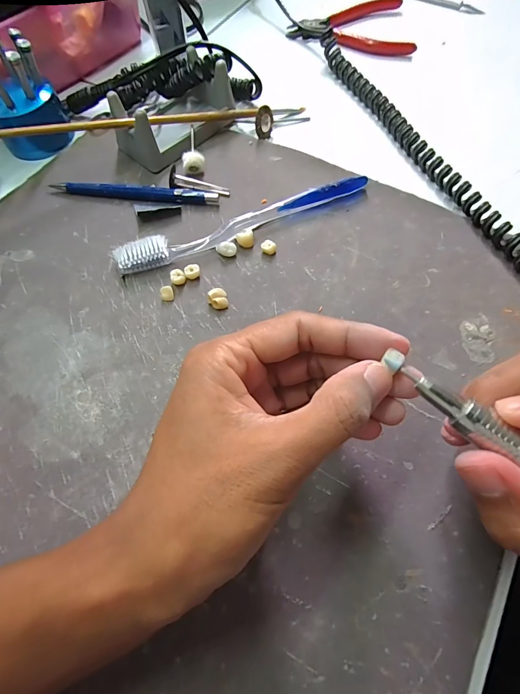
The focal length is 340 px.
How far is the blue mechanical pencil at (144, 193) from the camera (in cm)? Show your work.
Edges: (49, 186), (218, 198)
Actual size across the line of sight ≈ 13.2 cm
Apparent size = √((218 − 49)² + (198 − 186)²) = 169 px
Distance = focal length × actual size / apparent size = 340 × 13.2 / 169 = 26.6 cm
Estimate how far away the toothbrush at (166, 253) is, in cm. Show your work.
Edges: (114, 261), (364, 188)
Actual size across the line of sight ≈ 18.6 cm
Apparent size = √((364 − 114)² + (261 − 188)²) = 260 px
Distance = focal length × actual size / apparent size = 340 × 18.6 / 260 = 24.3 cm
